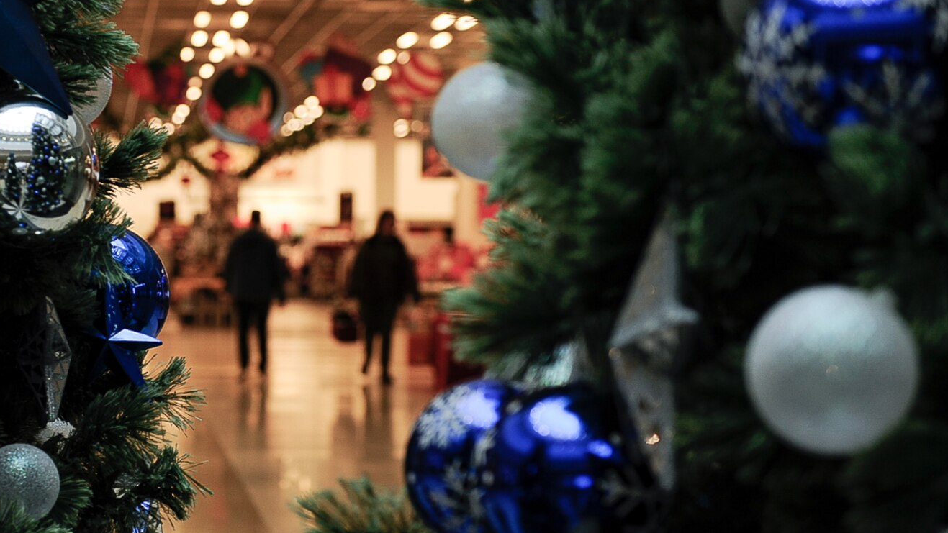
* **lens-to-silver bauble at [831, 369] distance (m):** 1.3
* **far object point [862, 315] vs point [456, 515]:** point [456, 515]
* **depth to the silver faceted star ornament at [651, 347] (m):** 1.4
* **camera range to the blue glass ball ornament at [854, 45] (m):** 1.3
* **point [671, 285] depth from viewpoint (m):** 1.4
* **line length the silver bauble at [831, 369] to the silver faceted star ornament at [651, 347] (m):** 0.2
